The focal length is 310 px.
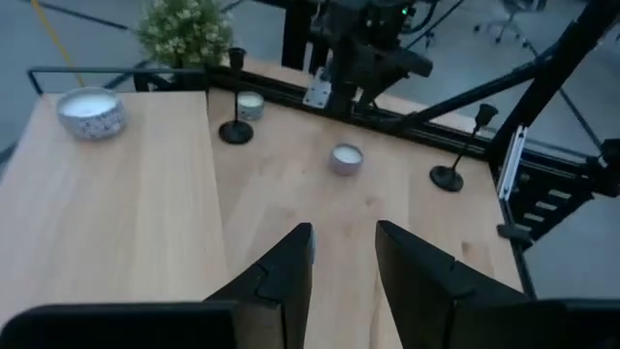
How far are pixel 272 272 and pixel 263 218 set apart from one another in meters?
0.432

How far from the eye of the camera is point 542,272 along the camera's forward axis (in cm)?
162.2

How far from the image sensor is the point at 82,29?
8.146ft

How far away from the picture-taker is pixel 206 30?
0.557m

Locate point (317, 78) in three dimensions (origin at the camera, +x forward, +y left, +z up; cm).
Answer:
(79.0, -1.2, 25.1)

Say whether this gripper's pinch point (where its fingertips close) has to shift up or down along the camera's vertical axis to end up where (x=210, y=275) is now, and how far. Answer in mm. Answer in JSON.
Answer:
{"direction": "down", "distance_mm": 64}

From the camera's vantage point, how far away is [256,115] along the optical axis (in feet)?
2.164

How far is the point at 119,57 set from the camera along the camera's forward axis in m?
2.303

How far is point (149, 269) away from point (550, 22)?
5.325 metres

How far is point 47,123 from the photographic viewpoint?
1.167 ft

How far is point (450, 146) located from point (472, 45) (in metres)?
3.451

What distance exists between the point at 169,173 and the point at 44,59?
262.5 centimetres

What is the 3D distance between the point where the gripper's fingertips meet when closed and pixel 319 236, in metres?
0.386

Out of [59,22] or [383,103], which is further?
[59,22]

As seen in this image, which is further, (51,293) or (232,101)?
(232,101)

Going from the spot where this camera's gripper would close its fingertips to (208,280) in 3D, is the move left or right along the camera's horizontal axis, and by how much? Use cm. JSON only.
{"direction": "left", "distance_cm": 9.7}

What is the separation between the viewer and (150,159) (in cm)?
34.5

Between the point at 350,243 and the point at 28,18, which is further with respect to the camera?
the point at 28,18

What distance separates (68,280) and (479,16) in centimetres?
502.2

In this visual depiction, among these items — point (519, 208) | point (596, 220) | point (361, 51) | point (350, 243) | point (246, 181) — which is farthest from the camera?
point (596, 220)

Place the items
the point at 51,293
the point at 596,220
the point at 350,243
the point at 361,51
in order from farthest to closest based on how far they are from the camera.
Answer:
the point at 596,220 > the point at 350,243 > the point at 361,51 > the point at 51,293

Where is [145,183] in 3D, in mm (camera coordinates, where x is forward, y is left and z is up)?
(320, 171, -6)

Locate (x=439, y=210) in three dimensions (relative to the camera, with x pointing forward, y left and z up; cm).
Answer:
(57.0, -23.1, -6.0)

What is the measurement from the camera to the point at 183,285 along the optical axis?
254mm

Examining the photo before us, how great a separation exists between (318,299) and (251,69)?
59.4 centimetres

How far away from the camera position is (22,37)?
7.497ft

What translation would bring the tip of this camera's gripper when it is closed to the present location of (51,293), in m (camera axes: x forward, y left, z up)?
(0.124, 0.206, -0.068)
